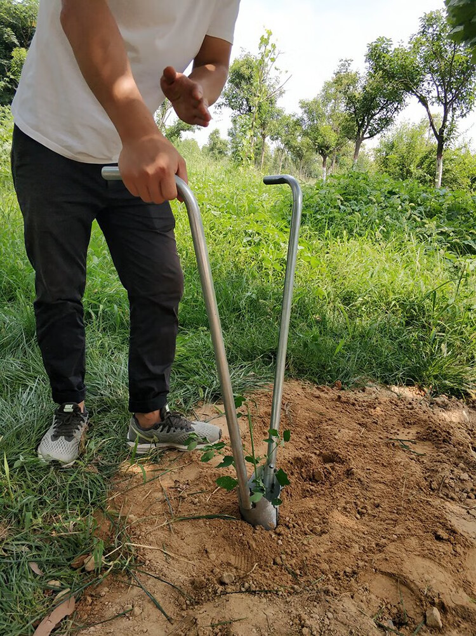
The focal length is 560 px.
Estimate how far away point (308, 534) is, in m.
1.390
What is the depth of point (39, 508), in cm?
146.1
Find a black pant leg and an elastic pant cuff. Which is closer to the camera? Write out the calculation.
Black pant leg: at (57, 253), depth ≈ 146.0 cm
Elastic pant cuff: at (148, 404), depth ≈ 165.5 cm
Comparison: 146.0 < 165.5
Closer: black pant leg
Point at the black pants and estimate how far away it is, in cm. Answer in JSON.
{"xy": [65, 256], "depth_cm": 148.1}
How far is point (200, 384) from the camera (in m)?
2.058
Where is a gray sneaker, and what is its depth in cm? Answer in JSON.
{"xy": [171, 433], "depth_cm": 168.3}
